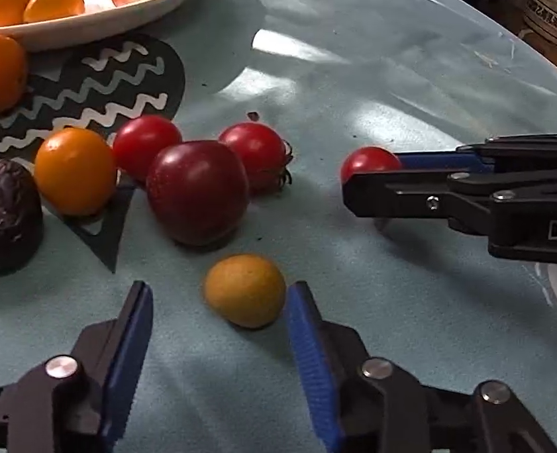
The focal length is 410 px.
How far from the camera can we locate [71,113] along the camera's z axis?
0.636 feet

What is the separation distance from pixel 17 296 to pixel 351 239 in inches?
5.49

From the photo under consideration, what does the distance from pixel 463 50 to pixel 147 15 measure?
26.6 centimetres

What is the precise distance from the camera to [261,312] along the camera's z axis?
0.135m

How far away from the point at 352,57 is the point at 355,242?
0.508 ft

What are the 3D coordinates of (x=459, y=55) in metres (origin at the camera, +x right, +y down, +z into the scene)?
(0.160, -0.140, 0.302)

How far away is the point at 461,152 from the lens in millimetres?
170

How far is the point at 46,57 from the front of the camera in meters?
0.214

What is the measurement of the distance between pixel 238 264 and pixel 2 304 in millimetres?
92

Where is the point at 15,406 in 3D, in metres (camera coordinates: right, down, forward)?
(-0.048, 0.036, 0.060)

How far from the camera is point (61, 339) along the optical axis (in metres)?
0.126

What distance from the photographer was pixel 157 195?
0.141m

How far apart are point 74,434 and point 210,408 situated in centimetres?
6.7

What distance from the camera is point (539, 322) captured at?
156 millimetres

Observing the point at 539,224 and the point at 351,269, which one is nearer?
the point at 539,224

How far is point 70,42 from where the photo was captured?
0.205m

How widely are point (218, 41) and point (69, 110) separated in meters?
0.115

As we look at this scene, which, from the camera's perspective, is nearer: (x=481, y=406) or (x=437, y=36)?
(x=481, y=406)

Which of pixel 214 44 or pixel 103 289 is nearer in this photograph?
pixel 103 289

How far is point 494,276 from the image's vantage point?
0.564ft

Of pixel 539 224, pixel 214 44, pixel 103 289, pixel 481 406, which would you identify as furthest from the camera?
pixel 214 44

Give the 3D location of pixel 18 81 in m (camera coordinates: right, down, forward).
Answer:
(-0.140, -0.077, 0.178)

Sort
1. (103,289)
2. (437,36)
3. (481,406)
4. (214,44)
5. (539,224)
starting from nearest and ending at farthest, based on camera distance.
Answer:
(481,406) → (539,224) → (103,289) → (214,44) → (437,36)
